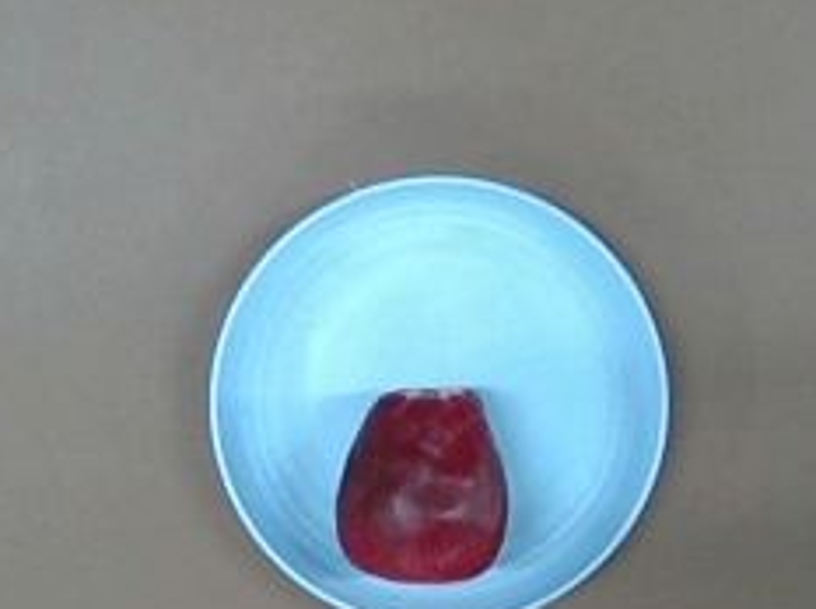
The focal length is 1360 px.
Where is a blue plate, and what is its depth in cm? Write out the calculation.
Location: (425, 278)
Opposite edges: (211, 404), (667, 404)
Size in the image = 667 − 211 = 456 px
Actual size ≈ 19.9 cm
Distance from the camera = focal length × actual size / size in the image = 1360 × 19.9 / 456 = 59.4 cm
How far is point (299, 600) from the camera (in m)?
0.63
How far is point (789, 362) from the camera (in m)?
0.61
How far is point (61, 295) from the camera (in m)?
0.61
